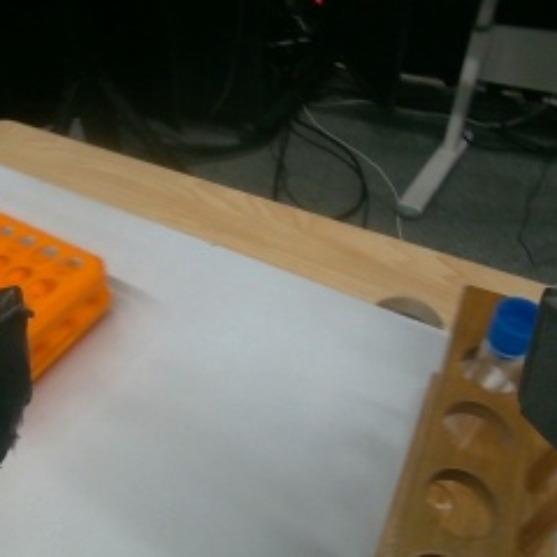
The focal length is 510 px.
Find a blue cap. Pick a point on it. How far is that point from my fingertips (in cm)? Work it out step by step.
Where the fingertips would meet: pixel (261, 307), depth ≈ 11.2 cm
Blue cap: pixel (514, 319), depth ≈ 16.9 cm
Forward = object depth - fingertip depth = 16.9 - 11.2 = 5.7 cm
Right of the fingertips ≈ 9.0 cm
Down from the fingertips ≈ 0.7 cm
Straight-line distance = sqrt(forward^2 + right^2 + down^2) = sqrt(5.7^2 + 9.0^2 + 0.7^2) = 10.7 cm
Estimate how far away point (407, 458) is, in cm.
25.8
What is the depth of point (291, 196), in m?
1.533
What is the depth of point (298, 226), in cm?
44.0
